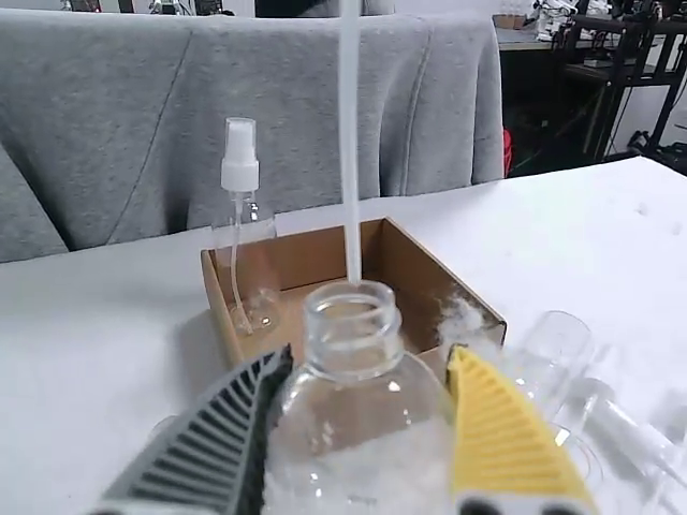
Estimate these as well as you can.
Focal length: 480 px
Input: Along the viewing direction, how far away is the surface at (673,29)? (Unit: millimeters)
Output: 1788 millimeters.
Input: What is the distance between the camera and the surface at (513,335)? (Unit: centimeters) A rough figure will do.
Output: 35 centimeters.
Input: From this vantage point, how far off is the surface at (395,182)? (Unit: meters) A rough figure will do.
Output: 0.55 meters.
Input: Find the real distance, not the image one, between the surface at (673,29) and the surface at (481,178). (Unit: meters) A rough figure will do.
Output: 1.77 meters.
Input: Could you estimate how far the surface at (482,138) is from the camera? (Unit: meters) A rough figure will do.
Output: 0.56 meters.
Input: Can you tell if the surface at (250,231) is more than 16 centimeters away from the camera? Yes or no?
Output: Yes.
